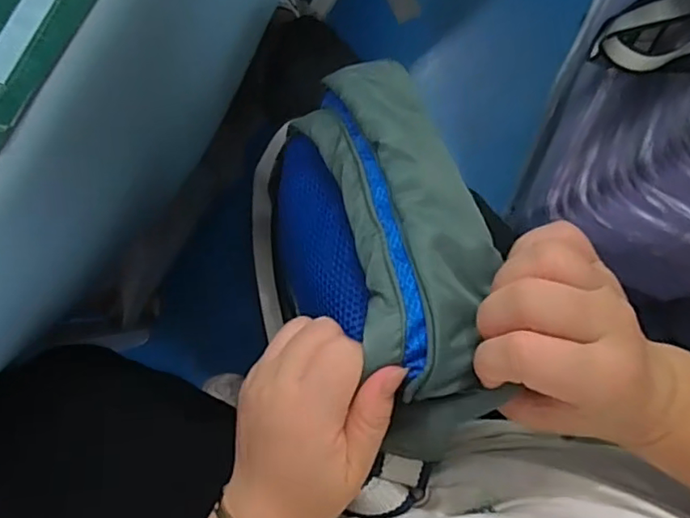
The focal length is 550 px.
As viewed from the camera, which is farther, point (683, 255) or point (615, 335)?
point (683, 255)

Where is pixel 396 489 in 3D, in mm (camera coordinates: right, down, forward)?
(27, 130, 324)

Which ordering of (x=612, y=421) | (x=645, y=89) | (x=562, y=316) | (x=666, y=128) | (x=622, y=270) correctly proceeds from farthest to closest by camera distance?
1. (x=622, y=270)
2. (x=645, y=89)
3. (x=666, y=128)
4. (x=612, y=421)
5. (x=562, y=316)

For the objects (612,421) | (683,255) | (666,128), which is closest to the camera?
(612,421)

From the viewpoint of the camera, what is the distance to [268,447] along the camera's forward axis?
0.878ft

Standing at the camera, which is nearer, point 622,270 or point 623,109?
point 623,109

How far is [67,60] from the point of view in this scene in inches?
11.47

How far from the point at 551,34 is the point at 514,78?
105 millimetres

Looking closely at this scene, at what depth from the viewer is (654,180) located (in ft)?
2.164

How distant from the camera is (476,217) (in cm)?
28.9

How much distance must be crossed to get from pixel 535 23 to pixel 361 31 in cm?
33.5

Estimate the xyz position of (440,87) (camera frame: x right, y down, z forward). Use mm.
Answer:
(179, -332, 1074)

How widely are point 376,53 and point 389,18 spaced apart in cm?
7.9

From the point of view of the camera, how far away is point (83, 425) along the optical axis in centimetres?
44.3

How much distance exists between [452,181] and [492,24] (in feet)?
3.010

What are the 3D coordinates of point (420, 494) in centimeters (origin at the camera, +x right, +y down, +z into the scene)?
(4.1, 13.4, 32.9)

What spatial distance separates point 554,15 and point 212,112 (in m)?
0.834

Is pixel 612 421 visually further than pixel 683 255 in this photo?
No

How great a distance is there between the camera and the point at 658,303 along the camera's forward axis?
972mm

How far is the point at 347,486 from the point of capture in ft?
0.885

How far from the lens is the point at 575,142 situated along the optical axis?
2.739 feet

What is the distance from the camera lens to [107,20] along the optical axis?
0.302m

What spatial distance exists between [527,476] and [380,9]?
93.5 centimetres
